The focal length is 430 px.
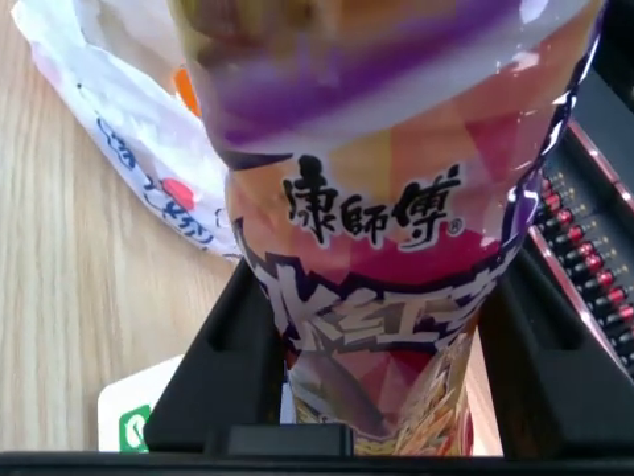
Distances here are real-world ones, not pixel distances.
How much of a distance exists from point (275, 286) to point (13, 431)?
16.8 cm

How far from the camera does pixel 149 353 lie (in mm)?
253

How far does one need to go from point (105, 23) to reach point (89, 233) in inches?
8.24

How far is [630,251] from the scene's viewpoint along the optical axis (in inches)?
75.70

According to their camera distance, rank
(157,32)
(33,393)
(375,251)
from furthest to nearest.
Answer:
(157,32)
(33,393)
(375,251)

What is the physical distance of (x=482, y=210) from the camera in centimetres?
6.5

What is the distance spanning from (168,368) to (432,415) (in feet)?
0.436

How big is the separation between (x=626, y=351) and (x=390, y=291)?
224.4 centimetres

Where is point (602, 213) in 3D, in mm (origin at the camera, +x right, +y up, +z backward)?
(1408, 119, -2026)

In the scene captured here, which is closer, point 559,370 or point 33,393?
point 559,370

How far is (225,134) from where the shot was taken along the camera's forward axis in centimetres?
6.1

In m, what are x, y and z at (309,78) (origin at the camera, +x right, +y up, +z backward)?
(-0.001, 0.019, -0.052)

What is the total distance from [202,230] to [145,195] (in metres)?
0.044

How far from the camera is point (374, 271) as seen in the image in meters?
0.070

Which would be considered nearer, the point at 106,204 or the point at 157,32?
the point at 106,204

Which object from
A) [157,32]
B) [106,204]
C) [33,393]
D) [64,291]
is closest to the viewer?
[33,393]

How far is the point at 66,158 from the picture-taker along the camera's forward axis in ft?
0.909

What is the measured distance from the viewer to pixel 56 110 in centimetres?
29.0

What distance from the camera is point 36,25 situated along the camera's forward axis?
254 mm

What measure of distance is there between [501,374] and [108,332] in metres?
0.213

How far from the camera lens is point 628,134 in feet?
7.132

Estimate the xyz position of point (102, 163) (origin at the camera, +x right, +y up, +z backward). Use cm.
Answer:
(-14.3, 5.0, -30.0)

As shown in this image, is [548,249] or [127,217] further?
[548,249]
